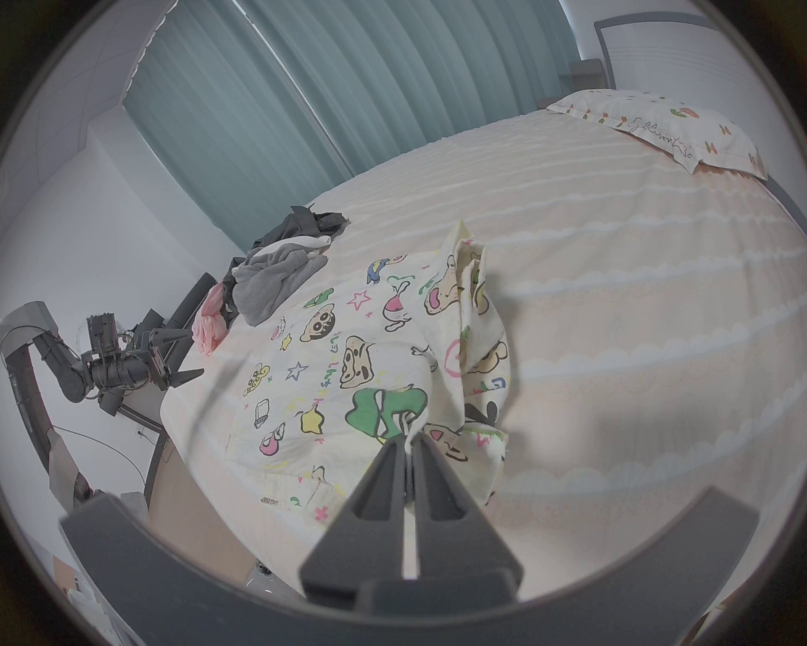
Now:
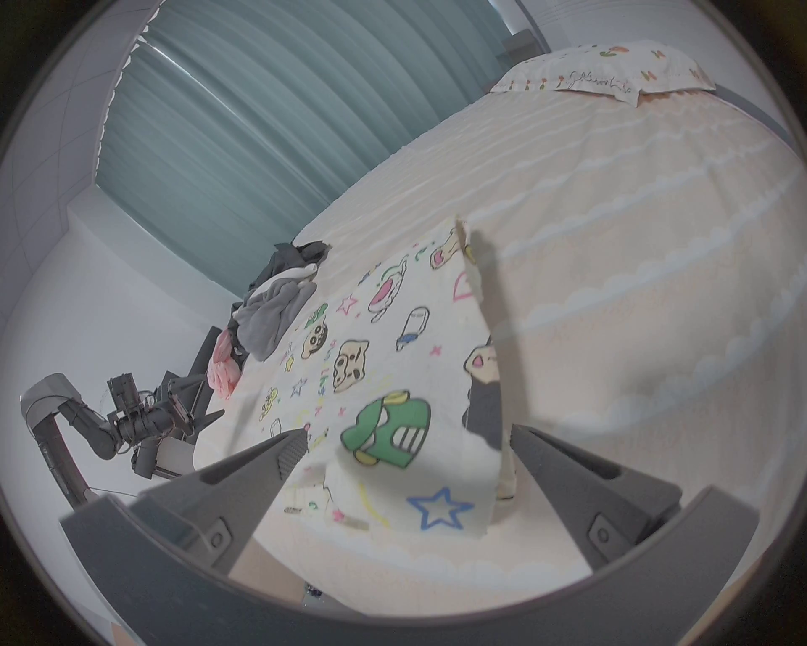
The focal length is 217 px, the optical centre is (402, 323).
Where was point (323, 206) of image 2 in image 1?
[345, 177]
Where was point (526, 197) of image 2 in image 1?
[574, 233]
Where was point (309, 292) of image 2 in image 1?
[318, 265]
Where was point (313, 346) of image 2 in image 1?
[316, 332]
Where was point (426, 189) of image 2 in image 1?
[466, 191]
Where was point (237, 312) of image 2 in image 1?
[237, 268]
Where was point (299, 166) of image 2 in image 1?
[331, 131]
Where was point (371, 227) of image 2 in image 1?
[399, 214]
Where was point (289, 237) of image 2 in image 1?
[306, 201]
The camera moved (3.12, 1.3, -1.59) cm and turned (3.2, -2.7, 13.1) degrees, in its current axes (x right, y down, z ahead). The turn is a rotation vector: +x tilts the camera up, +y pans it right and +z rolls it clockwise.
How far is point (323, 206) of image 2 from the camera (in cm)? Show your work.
In image 1: (345, 177)
Lens distortion: too large to triangulate
Depth: about 145.0 cm
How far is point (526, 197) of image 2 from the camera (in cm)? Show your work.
In image 1: (574, 233)
Lens distortion: too large to triangulate
Depth: about 20.1 cm
